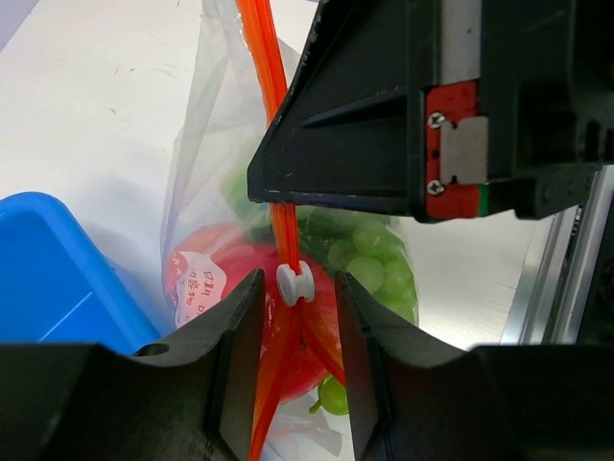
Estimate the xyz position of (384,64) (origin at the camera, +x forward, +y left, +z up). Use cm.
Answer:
(8.7, -1.8, 4.0)

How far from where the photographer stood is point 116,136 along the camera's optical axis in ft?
1.44

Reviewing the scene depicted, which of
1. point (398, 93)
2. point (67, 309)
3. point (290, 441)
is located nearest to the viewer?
point (398, 93)

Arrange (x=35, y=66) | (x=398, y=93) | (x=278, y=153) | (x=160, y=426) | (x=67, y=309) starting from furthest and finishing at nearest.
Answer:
1. (x=35, y=66)
2. (x=67, y=309)
3. (x=278, y=153)
4. (x=398, y=93)
5. (x=160, y=426)

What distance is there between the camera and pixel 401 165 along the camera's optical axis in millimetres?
85

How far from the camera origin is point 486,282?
329 mm

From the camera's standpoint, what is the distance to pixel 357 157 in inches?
3.79

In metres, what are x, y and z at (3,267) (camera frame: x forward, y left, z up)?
(0.298, 0.246, -0.027)

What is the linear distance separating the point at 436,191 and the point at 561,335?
1.089ft

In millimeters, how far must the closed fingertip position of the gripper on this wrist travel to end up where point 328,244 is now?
46

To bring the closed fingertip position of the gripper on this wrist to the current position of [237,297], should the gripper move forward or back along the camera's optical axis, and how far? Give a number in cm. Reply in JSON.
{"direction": "back", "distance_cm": 3.5}

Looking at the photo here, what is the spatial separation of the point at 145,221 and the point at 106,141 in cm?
12.2

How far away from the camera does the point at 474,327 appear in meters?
0.32

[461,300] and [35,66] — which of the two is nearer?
[461,300]

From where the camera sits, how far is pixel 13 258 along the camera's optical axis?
11.78 inches

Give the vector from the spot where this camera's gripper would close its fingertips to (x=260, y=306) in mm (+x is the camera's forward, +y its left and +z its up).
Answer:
(-24, 14, -5)

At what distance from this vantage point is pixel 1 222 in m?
0.28

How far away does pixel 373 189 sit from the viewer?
0.09 m

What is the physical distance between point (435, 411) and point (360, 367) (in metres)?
0.04

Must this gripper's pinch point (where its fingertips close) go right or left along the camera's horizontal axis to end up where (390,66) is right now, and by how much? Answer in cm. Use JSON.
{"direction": "right", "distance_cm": 2.1}

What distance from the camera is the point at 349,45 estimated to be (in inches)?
3.73

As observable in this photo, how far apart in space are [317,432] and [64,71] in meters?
0.53

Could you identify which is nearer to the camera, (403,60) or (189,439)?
(189,439)

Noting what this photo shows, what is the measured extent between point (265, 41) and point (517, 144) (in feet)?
0.33

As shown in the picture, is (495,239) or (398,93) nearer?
(398,93)

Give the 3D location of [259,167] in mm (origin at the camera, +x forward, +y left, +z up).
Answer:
(130, 17, 23)

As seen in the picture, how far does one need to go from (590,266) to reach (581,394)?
367mm
